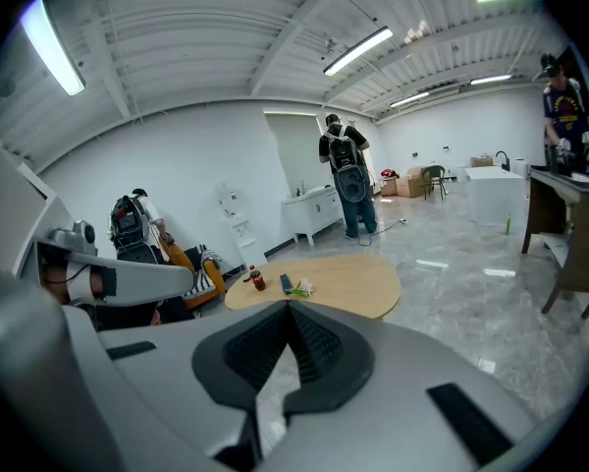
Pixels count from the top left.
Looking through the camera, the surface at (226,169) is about 198.5 cm away.
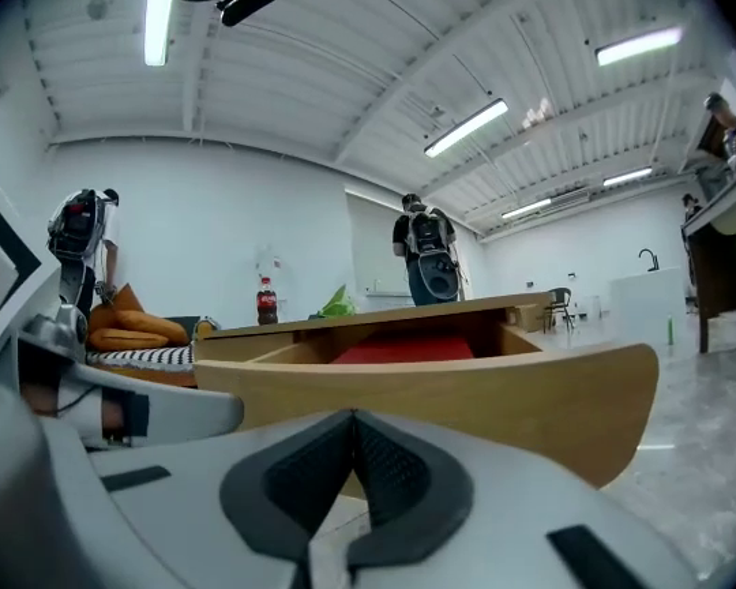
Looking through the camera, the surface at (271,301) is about 58.3 cm away.
